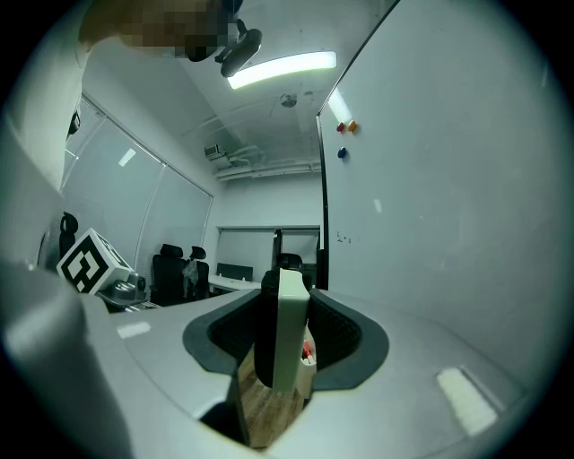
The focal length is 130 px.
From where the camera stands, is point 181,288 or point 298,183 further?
point 298,183

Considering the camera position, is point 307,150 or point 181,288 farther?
point 307,150

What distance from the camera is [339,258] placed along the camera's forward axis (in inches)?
11.27

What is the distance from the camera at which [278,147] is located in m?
2.565

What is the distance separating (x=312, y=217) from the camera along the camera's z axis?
2371 millimetres

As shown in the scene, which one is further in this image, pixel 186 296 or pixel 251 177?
pixel 251 177

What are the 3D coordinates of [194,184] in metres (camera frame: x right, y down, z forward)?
(-1.735, -0.782, 2.185)

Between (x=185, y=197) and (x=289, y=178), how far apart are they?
78.69 inches

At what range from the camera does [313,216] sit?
2.369 m

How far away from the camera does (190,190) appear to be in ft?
6.958

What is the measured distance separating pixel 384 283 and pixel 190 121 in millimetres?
3236

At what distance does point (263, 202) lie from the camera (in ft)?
8.767

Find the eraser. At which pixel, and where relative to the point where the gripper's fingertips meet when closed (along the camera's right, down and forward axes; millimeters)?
(289,327), offset (8, 18, -25)

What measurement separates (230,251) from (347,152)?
274.4 centimetres

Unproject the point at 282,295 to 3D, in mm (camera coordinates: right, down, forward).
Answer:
(-3, 47, 85)

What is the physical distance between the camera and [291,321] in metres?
0.082

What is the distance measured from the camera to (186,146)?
1915 millimetres

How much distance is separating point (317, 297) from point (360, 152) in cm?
30.1
